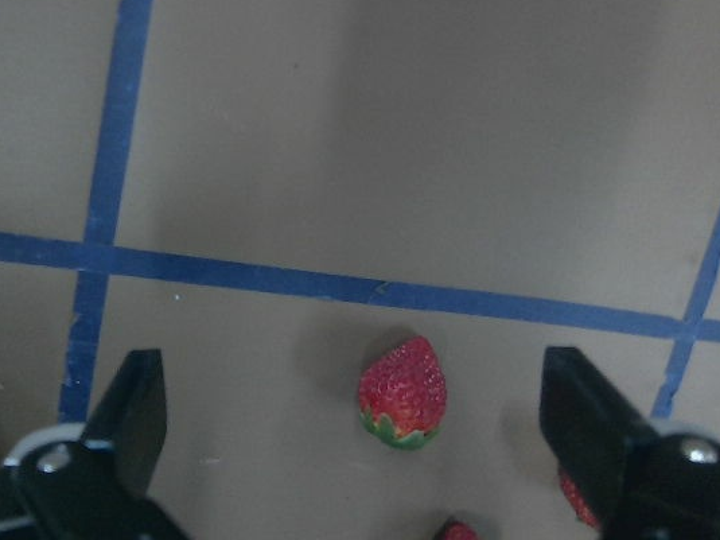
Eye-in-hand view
Q: How far must the jaws travel forward to reach the level of the strawberry near (400, 392)? Answer in a sentence.
A: The forward distance from the fingertips along the tool axis to the strawberry near (400, 392) is 4.9 cm.
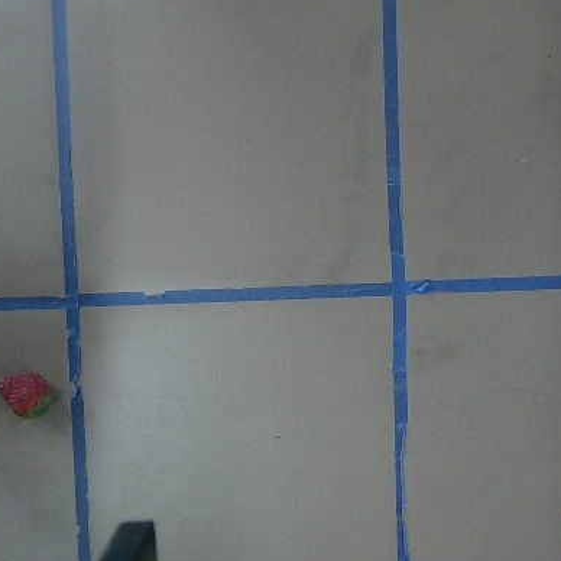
Q: How far must the jaws travel forward to reach the level of the strawberry? Answer in a sentence.
A: The forward distance from the fingertips along the tool axis to the strawberry is 31.3 cm.
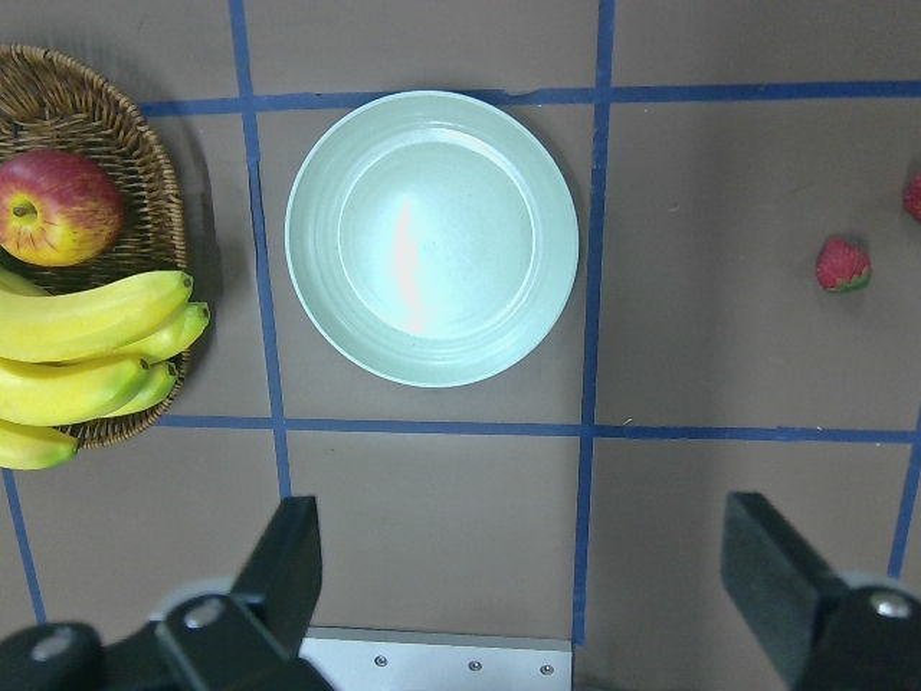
Q: How far must the jaws travel forward to reach the level of the plate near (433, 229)? Answer in a sentence.
A: The forward distance from the fingertips along the tool axis to the plate is 32.4 cm.
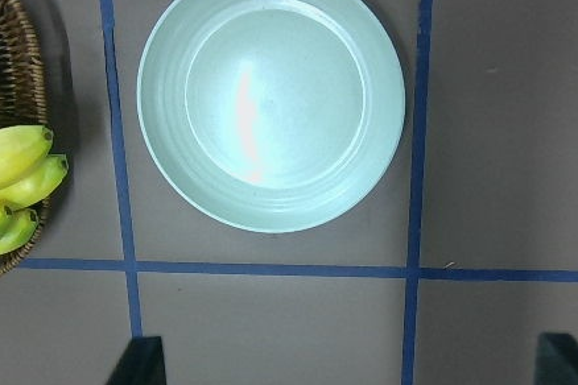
Q: How far must the jaws travel forward to reach the level of the plate near (272, 92)? Answer in a sentence.
A: The forward distance from the fingertips along the tool axis to the plate near (272, 92) is 32.7 cm.
